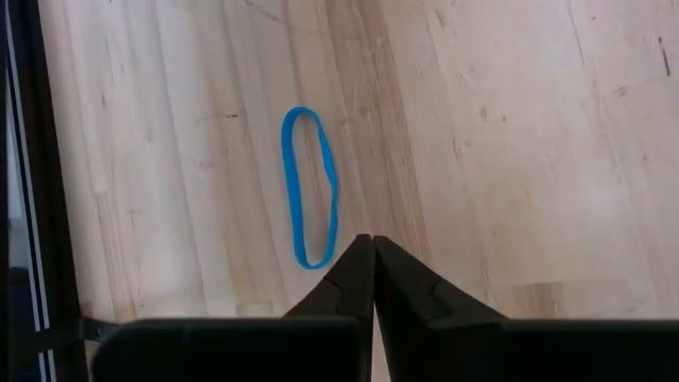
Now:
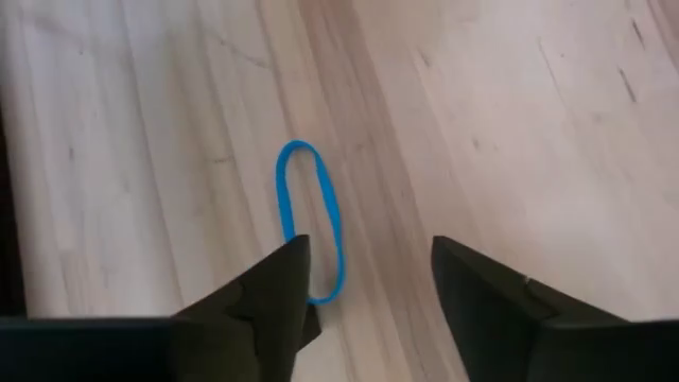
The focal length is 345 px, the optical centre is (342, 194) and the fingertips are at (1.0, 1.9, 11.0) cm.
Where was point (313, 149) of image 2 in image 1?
[317, 117]
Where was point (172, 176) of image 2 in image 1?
[190, 129]
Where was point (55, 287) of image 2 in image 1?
[92, 223]
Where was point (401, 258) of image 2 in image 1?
[395, 225]
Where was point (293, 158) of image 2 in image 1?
[299, 121]
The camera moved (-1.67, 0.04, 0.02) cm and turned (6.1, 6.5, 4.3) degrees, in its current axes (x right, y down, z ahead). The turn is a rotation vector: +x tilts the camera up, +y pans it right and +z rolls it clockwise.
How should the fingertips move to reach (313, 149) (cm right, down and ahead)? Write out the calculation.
In image 1: (317, 117)
Lens distortion: small
With the camera's turn undone = (317, 117) rotated by (-6.1, -6.5, -4.3) degrees = (274, 157)
Disparity in x = 274 - 313 = -39 px
Pixels from centre = 274 - 342 = -68 px
Depth = (focal length × move right - pixels from centre × move ahead) / disparity = (345 × (-1.67) - (-68) × 0.02) / (-39) = (-576.15 - (-1.36)) / (-39) = -574.79 / (-39) = 14.7 cm
Right of the camera = (x - centre x) × depth / focal length = (313 - 342) × 14.7 / 345 = -1.2 cm
Down from the camera = (y - centre y) × depth / focal length = (149 - 194) × 14.7 / 345 = -1.9 cm
Offset = (right, down, depth) - fingertips = (-1.2, -1.9, 14.7) - (1.0, 1.9, 11.0) = (-2.2, -3.8, 3.7) cm
If I closed now, would that point be between the fingertips? no
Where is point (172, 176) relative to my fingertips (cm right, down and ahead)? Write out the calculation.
In image 1: (190, 129)
Lens distortion: small
With the camera's turn undone = (190, 129) rotated by (-6.1, -6.5, -4.3) degrees = (140, 177)
Disparity in x = 140 - 172 = -32 px
Pixels from centre = 140 - 342 = -202 px
Depth = (focal length × move right - pixels from centre × move ahead) / disparity = (345 × (-1.67) - (-202) × 0.02) / (-32) = (-576.15 - (-4.04)) / (-32) = -572.11 / (-32) = 17.9 cm
Right of the camera = (x - centre x) × depth / focal length = (172 - 342) × 17.9 / 345 = -8.8 cm
Down from the camera = (y - centre y) × depth / focal length = (176 - 194) × 17.9 / 345 = -0.9 cm
Offset = (right, down, depth) - fingertips = (-8.8, -0.9, 17.9) - (1.0, 1.9, 11.0) = (-9.8, -2.8, 6.9) cm
If I closed now, would that point be between the fingertips? no
